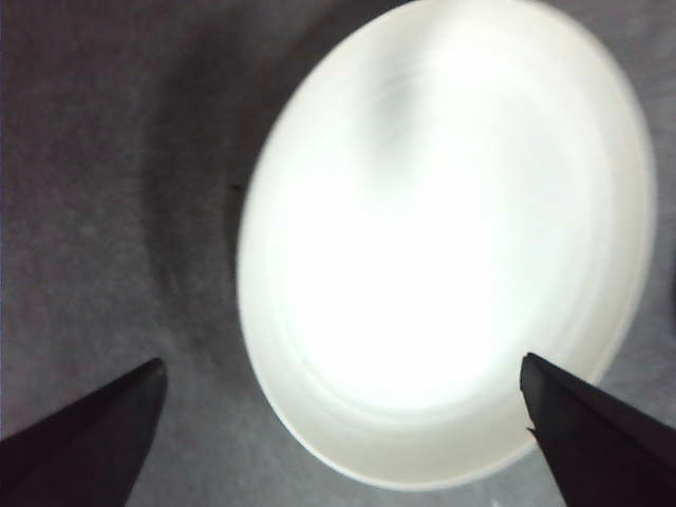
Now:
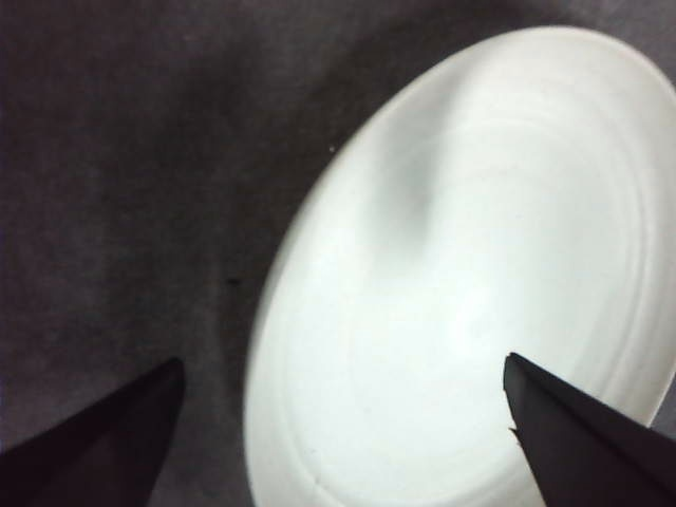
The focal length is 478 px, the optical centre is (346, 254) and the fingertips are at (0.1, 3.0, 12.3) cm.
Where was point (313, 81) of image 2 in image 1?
[296, 34]
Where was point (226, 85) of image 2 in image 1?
[230, 35]
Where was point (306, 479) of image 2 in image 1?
[295, 356]
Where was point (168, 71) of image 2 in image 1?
[188, 23]
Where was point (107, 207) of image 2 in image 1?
[144, 117]
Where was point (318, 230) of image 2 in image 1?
[298, 142]
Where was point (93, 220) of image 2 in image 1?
[133, 127]
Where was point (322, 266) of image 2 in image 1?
[305, 177]
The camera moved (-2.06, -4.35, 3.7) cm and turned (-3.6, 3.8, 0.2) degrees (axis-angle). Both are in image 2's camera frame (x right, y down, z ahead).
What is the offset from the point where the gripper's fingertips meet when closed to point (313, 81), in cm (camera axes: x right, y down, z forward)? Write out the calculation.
Same point in image 1: (296, 34)
Lens distortion: small
With the camera's turn undone = (296, 34) rotated by (3.6, -3.8, -0.2) degrees = (261, -6)
Disparity in y = -6 − 81 = -87 px
Pixels from centre = -6 − 254 = -260 px
Depth = (focal length × move down − pixels from centre × move ahead) / disparity = (478 × (-4.35) − (-260) × 3.7) / (-87) = (-2079.3 − (-962)) / (-87) = -1117.3 / (-87) = 12.8 cm
Right of the camera = (x − centre x) × depth / focal length = (313 − 346) × 12.8 / 478 = -0.9 cm
Down from the camera = (y − centre y) × depth / focal length = (81 − 254) × 12.8 / 478 = -4.6 cm
Offset = (right, down, depth) − fingertips = (-0.9, -4.6, 12.8) − (0.1, 3.0, 12.3) = (-1.0, -7.6, 0.5) cm
Between the fingers? no
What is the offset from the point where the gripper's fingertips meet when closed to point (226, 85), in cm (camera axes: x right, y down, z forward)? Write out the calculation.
Same point in image 1: (230, 35)
Lens distortion: small
With the camera's turn undone = (230, 35) rotated by (3.6, -3.8, -0.2) degrees = (191, -7)
Disparity in y = -7 − 85 = -92 px
Pixels from centre = -7 − 254 = -261 px
Depth = (focal length × move down − pixels from centre × move ahead) / disparity = (478 × (-4.35) − (-261) × 3.7) / (-92) = (-2079.3 − (-965.7)) / (-92) = -1113.6 / (-92) = 12.1 cm
Right of the camera = (x − centre x) × depth / focal length = (226 − 346) × 12.1 / 478 = -3.0 cm
Down from the camera = (y − centre y) × depth / focal length = (85 − 254) × 12.1 / 478 = -4.3 cm
Offset = (right, down, depth) − fingertips = (-3.0, -4.3, 12.1) − (0.1, 3.0, 12.3) = (-3.1, -7.3, -0.2) cm
Between the fingers? no
